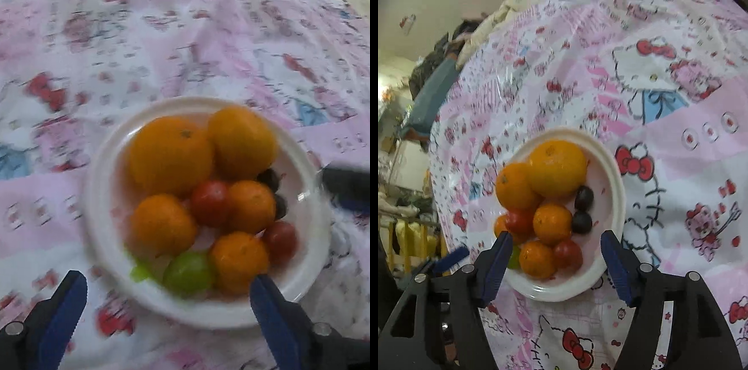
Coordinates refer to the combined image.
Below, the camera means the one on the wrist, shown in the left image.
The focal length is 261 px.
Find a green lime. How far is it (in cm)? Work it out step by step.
Position in the image: (190, 272)
Edges: (163, 285), (212, 265)
Span in pixels = √((212 − 163)² + (285 − 265)²) = 53 px
True span ≈ 3.3 cm
Distance from the camera = focal length × true span ÷ span in pixels = 261 × 3.3 ÷ 53 = 16.3 cm
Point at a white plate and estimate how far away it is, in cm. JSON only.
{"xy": [308, 279], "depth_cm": 16.7}
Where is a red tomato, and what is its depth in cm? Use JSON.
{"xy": [281, 238], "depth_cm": 17.9}
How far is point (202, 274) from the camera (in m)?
0.16
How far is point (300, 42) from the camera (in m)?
0.31
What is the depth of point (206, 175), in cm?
18.6
